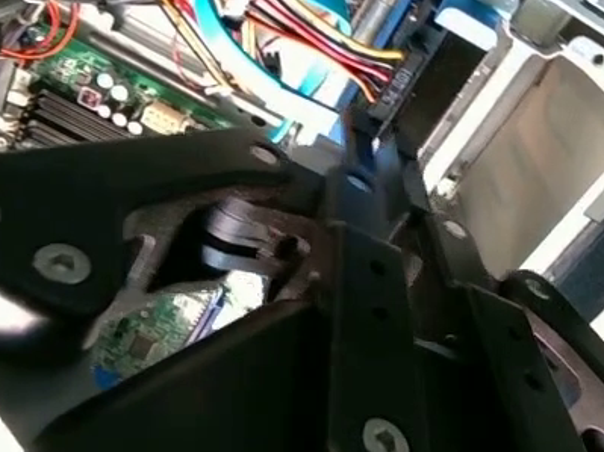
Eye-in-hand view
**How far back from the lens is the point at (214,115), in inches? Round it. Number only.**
13

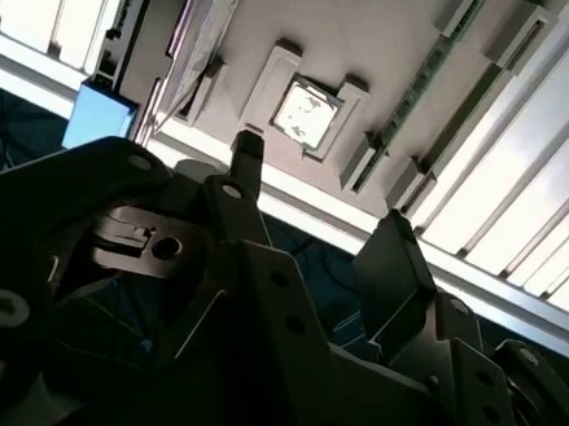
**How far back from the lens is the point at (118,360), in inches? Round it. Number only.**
64

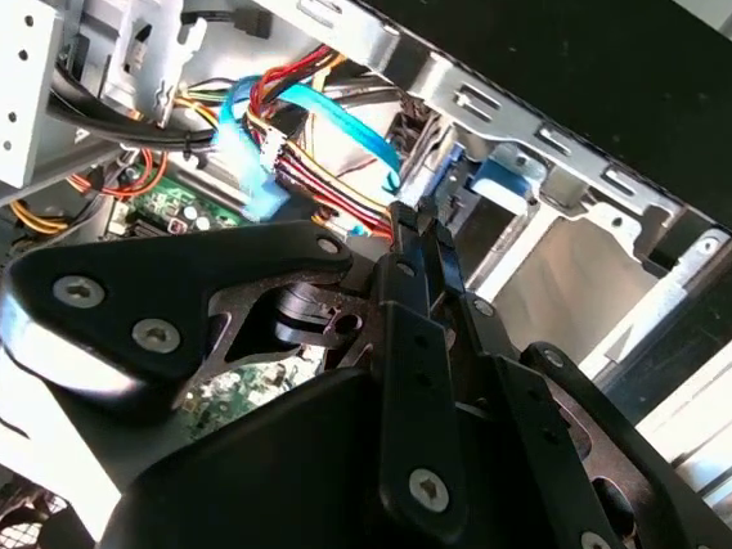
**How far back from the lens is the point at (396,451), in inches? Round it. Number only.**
3

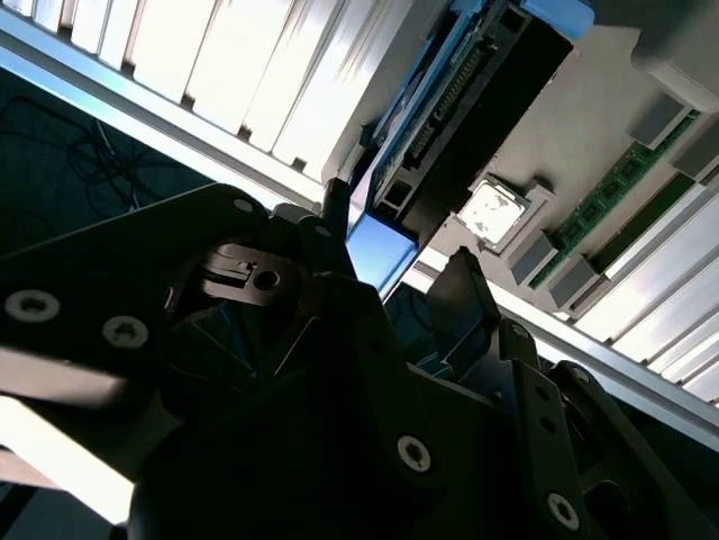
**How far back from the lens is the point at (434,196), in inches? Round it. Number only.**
5

